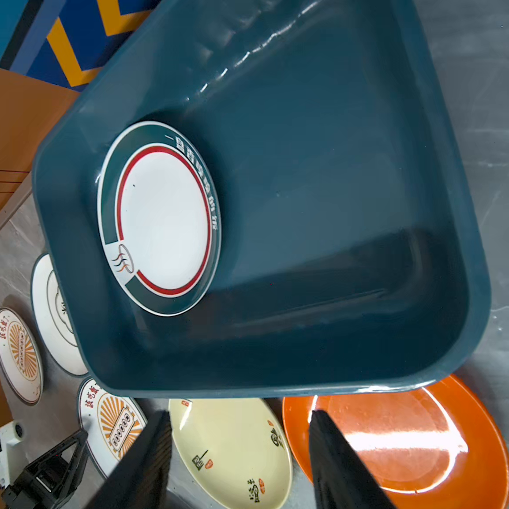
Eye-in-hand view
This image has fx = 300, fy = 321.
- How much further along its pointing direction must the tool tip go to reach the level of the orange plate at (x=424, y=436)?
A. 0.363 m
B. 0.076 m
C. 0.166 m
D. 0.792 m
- B.
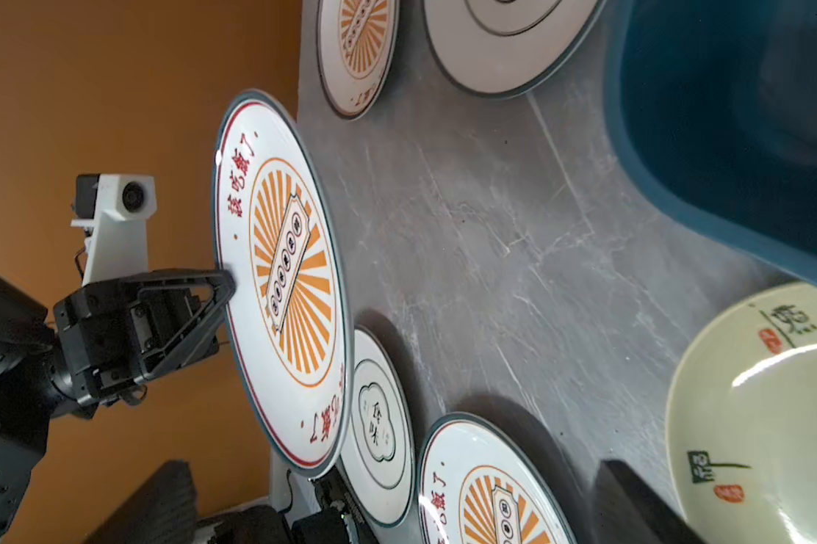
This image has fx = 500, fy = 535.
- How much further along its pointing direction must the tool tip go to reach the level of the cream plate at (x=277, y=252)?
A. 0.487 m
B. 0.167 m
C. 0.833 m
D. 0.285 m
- B.
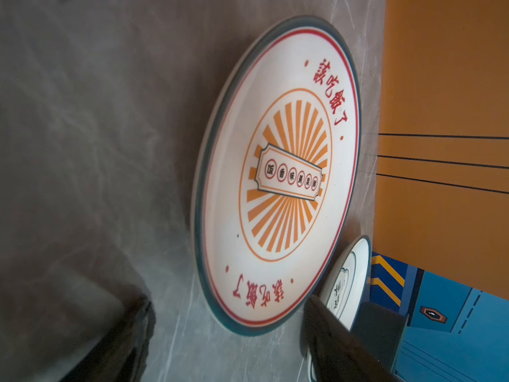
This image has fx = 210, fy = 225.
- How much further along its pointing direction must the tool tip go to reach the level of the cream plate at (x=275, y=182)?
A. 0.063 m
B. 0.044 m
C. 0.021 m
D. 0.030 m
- A.
